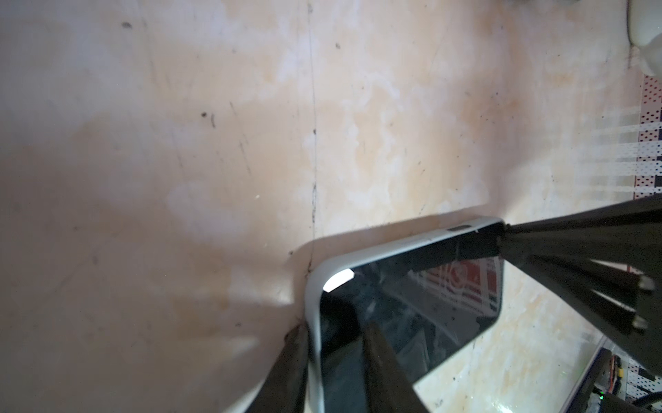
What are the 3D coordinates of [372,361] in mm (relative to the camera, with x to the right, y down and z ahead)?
(12, 48, 76)

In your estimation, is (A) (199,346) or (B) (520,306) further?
(B) (520,306)

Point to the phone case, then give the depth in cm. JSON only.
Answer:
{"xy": [312, 304], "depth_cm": 8.9}

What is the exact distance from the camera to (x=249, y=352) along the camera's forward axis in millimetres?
88

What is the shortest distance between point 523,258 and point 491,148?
0.226 ft

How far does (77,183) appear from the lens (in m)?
0.061

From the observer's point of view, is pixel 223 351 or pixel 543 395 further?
pixel 543 395

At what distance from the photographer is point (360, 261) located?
9.7cm

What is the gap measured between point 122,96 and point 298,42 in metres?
0.057

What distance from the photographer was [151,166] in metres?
0.068

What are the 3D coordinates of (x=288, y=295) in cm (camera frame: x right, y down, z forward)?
(-1.9, 3.4, 9.4)

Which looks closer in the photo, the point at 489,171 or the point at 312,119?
the point at 312,119

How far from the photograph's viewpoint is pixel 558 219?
13.5 centimetres

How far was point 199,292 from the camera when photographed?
0.078 m

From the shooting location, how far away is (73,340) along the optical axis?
0.207ft

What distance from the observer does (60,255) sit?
0.198 feet

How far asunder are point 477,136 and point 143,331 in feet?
0.604
